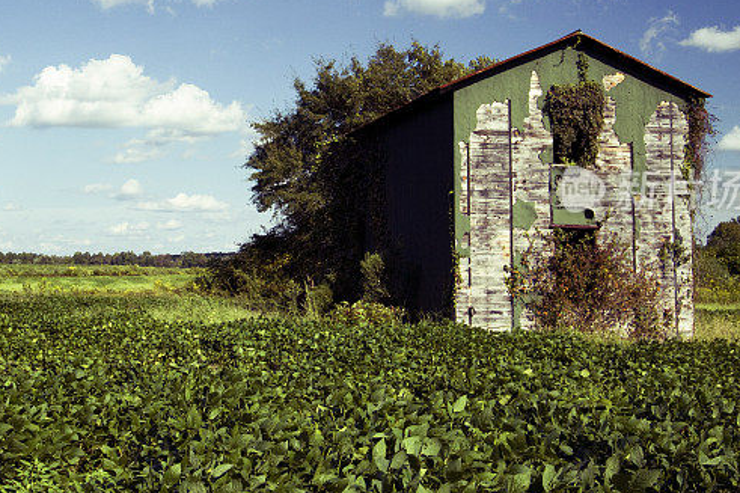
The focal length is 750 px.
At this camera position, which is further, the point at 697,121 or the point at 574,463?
the point at 697,121

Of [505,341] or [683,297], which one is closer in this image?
[505,341]

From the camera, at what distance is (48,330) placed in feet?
37.5

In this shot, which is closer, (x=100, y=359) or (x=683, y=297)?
(x=100, y=359)

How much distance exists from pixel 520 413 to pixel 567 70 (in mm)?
14953

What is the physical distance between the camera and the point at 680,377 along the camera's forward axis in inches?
295

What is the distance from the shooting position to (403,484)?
3.30 metres

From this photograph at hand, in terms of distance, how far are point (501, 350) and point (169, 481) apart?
6139 mm

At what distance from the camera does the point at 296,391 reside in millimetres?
5514

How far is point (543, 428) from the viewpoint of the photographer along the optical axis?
15.3ft

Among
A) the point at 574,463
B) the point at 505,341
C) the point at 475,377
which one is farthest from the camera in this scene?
the point at 505,341

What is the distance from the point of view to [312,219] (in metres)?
27.6

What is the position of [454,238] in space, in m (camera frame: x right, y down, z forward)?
(1.96, -0.20, 18.04)

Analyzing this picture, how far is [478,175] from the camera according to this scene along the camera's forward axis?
18.1 meters

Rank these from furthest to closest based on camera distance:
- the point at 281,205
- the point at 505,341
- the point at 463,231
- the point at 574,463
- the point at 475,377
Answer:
the point at 281,205, the point at 463,231, the point at 505,341, the point at 475,377, the point at 574,463

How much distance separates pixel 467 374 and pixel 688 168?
15.0m

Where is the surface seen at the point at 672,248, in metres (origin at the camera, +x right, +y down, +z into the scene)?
(7.29, -0.01, 19.16)

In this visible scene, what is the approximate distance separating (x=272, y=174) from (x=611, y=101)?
13971mm

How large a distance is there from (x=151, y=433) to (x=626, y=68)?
17.4 metres

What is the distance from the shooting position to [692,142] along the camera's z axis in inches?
777

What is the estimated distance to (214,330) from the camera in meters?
10.5

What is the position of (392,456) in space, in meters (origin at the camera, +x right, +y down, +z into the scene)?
(0.10, 0.95, 3.55)

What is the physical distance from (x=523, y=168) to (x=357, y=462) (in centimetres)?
1525
